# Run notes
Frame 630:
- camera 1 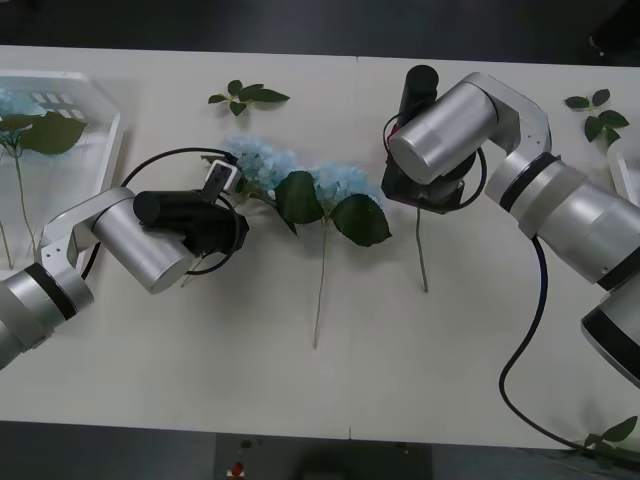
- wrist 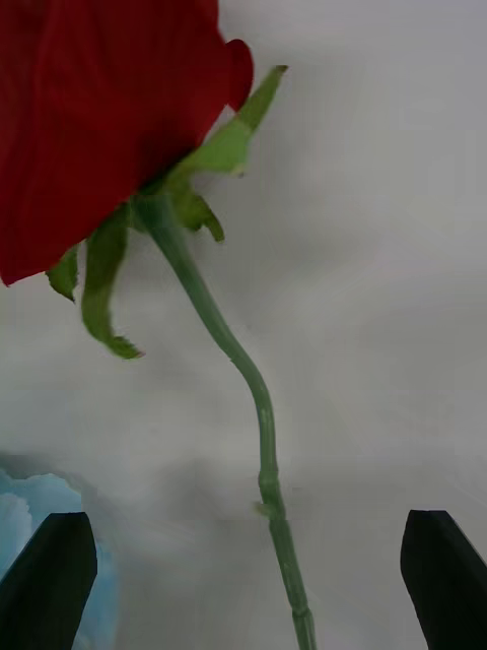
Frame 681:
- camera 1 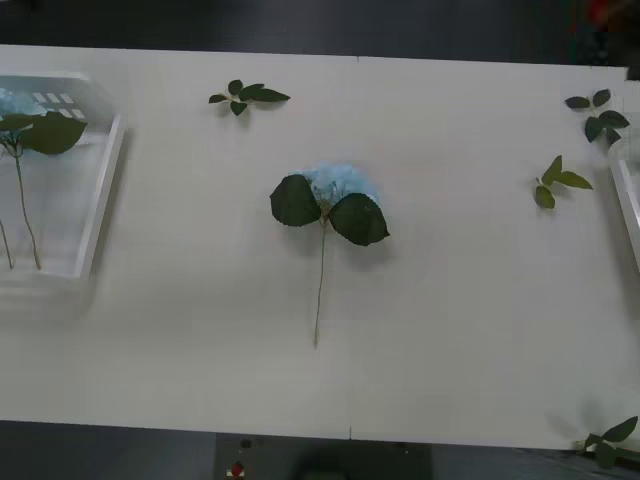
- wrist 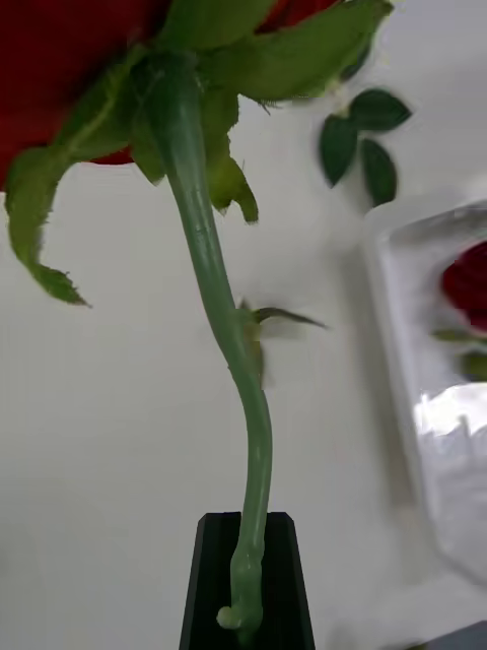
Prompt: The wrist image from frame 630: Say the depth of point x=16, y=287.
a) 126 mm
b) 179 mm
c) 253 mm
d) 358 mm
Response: a

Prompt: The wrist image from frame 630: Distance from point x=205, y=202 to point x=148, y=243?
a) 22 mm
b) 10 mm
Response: a

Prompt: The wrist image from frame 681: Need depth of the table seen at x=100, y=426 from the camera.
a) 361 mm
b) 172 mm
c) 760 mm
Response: a

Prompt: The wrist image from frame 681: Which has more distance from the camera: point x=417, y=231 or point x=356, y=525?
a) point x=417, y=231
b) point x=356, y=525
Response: b

